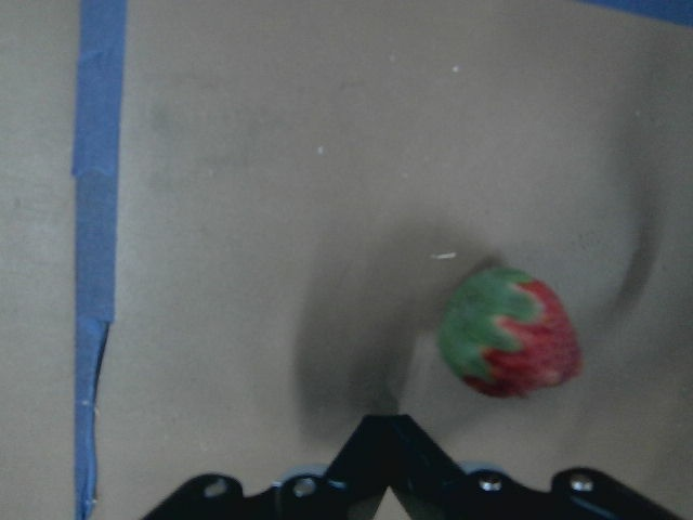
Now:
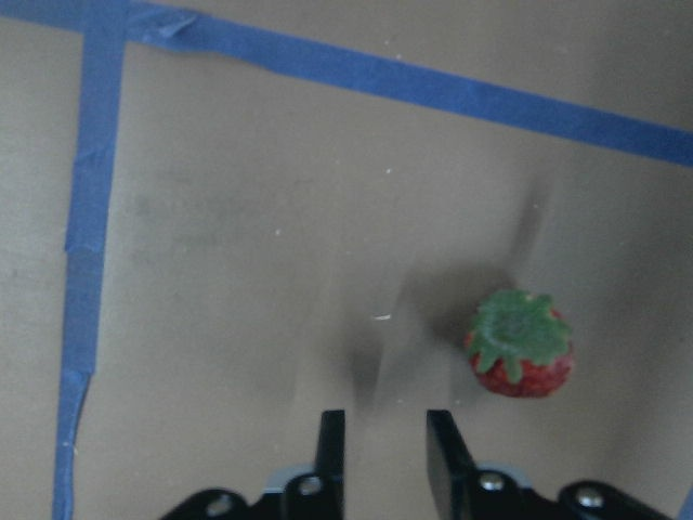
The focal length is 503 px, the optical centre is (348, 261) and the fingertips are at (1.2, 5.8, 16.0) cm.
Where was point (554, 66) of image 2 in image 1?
out of view
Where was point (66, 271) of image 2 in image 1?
[75, 199]
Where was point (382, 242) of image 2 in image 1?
[447, 161]
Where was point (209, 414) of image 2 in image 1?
[245, 370]
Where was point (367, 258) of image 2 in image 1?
[428, 182]
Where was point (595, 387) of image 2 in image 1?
out of view
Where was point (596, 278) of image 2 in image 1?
out of view
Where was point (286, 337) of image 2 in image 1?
[330, 279]
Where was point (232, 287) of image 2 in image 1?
[267, 219]
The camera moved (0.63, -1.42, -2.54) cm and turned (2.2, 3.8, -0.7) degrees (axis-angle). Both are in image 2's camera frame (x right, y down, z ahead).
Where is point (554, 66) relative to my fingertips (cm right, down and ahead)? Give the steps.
Match in image 1: out of view, so can't triangulate
Depth ~ 14.4 cm
Right of the camera = (x - centre x) * depth / focal length = (554 - 348) * 14.4 / 503 = 5.9 cm
Down from the camera = (y - centre y) * depth / focal length = (66 - 261) * 14.4 / 503 = -5.6 cm
From the fingertips = (right, down, depth) - fingertips = (5.9, -5.6, 14.4) - (1.2, 5.8, 16.0) = (4.7, -11.4, -1.6) cm
Between the fingers? no
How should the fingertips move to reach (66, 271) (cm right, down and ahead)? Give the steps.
Match in image 1: (75, 199)
Lens distortion: small
Without the rotation = (75, 199) rotated by (-2.2, -3.8, 0.7) degrees = (32, 213)
Shift in y = 213 - 271 = -58 px
Pixels from centre = 213 - 261 = -48 px
Depth = (focal length * move down - pixels from centre * move ahead) / shift = (503 * (-1.42) - (-48) * (-2.54)) / (-58) = (-714.26 - 121.92) / (-58) = -836.18 / (-58) = 14.4 cm
Right of the camera = (x - centre x) * depth / focal length = (66 - 348) * 14.4 / 503 = -8.1 cm
Down from the camera = (y - centre y) * depth / focal length = (271 - 261) * 14.4 / 503 = 0.3 cm
From the fingertips = (right, down, depth) - fingertips = (-8.1, 0.3, 14.4) - (1.2, 5.8, 16.0) = (-9.3, -5.5, -1.6) cm
Between the fingers? no
